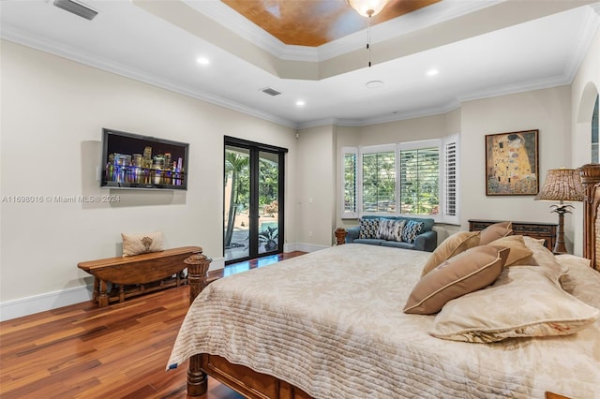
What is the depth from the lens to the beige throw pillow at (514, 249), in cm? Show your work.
Edges: (504, 266), (532, 251)
Real span across the line of sight ≈ 16.3 cm
Span in the image = √((532 - 504)² + (266 - 251)²) = 32 px
Focal length ≈ 290 px
Depth = focal length · real span / span in the image = 290 · 16.3 / 32 = 147.7 cm
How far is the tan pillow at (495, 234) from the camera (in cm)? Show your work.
Edges: (479, 238), (512, 224)
Real span across the line of sight ≈ 27.1 cm
Span in the image = √((512 - 479)² + (238 - 224)²) = 36 px
Depth = focal length · real span / span in the image = 290 · 27.1 / 36 = 218.3 cm
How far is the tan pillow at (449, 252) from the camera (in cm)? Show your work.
Edges: (425, 264), (480, 233)
Real span across the line of sight ≈ 39.3 cm
Span in the image = √((480 - 425)² + (264 - 233)²) = 63 px
Depth = focal length · real span / span in the image = 290 · 39.3 / 63 = 180.9 cm
